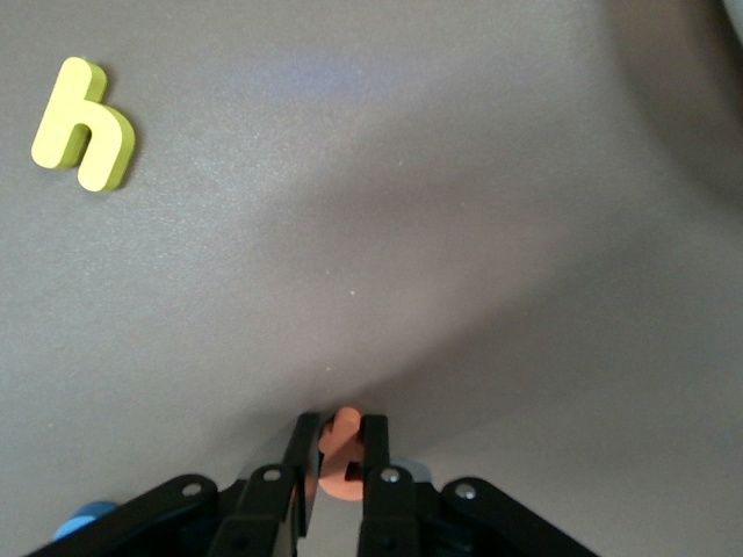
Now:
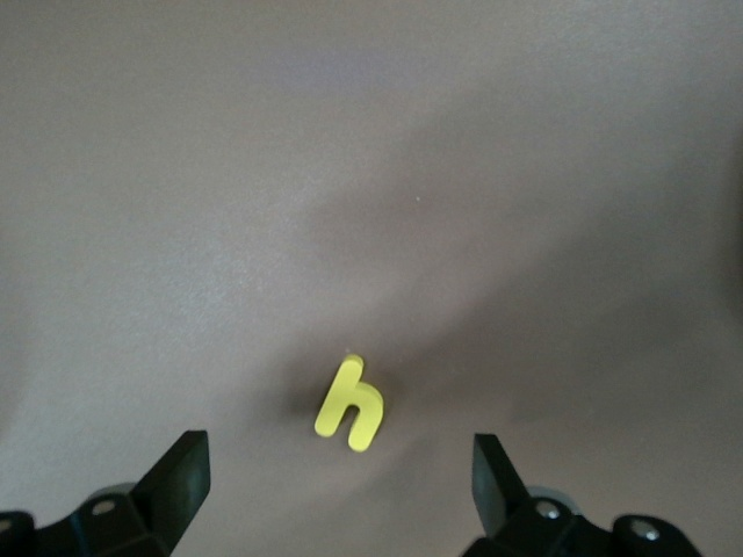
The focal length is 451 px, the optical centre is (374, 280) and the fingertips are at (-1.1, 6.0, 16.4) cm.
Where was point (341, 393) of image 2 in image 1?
[65, 105]
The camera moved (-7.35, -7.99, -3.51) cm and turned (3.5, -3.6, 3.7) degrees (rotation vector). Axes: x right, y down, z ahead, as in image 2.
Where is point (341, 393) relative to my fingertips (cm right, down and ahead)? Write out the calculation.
Match in image 1: (65, 105)
Lens distortion: small
Without the rotation = (65, 105) rotated by (-3.5, 3.6, -3.7) degrees = (101, 160)
Shift in x = 101 - 341 = -240 px
Pixels from centre = 101 - 374 = -273 px
Depth = (focal length * move right - pixels from centre * move ahead) / shift = (451 * (-7.35) - (-273) * (-3.51)) / (-240) = (-3314.85 - 958.23) / (-240) = -4273.08 / (-240) = 17.8 cm
Right of the camera = (x - centre x) * depth / focal length = (341 - 374) * 17.8 / 451 = -1.3 cm
Down from the camera = (y - centre y) * depth / focal length = (393 - 280) * 17.8 / 451 = 4.5 cm
Offset = (right, down, depth) - fingertips = (-1.3, 4.5, 17.8) - (-1.1, 6.0, 16.4) = (-0.2, -1.5, 1.4) cm
Between the fingers? no
